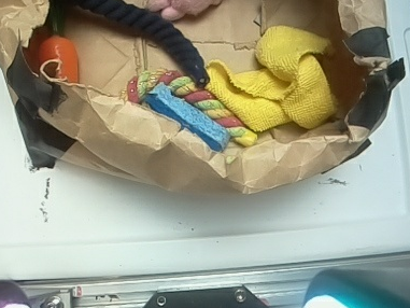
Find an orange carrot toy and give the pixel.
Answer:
(58, 57)

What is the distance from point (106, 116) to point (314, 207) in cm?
21.2

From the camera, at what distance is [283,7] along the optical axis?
0.326 metres

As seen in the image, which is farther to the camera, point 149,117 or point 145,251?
point 145,251

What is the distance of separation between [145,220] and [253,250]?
98 mm

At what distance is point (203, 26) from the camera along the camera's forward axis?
32.7 cm

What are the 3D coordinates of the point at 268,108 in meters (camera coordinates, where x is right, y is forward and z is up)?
(0.052, 0.302, 0.037)

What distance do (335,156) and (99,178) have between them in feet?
0.639

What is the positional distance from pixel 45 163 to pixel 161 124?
164 mm

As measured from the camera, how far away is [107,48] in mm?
317

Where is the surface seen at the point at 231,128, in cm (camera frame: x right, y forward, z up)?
(2.3, 30.3, 2.1)

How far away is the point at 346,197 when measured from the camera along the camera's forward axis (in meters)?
0.326

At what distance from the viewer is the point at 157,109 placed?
0.293m

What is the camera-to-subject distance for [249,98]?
12.03 inches

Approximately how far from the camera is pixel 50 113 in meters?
0.196

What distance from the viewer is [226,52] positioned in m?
0.325

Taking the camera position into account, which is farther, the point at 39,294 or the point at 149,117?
the point at 39,294

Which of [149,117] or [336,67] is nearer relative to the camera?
[149,117]
